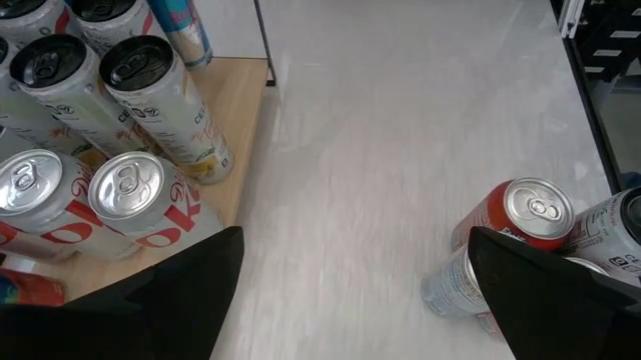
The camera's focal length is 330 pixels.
Does the red can at (27,289) have to move left or right to be centred horizontally in the picture? Format: JSON
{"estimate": "right"}
Give the horizontal direction the Diet Coke can at (145,200) has to move in to be centred in the image. Format: JSON
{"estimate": "right"}
Image-frame direction for moving the black-topped can at (114,20) into line with the gripper: left or right? Format: JSON
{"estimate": "right"}
Vertically in the frame, which direction is the Diet Coke can at (145,200) from the black-topped can at (114,20): down or up? Format: JSON
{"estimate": "down"}
In the image, should the red can at (27,289) move up or down to reach the black-topped can at (114,20)? Format: JSON
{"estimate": "up"}
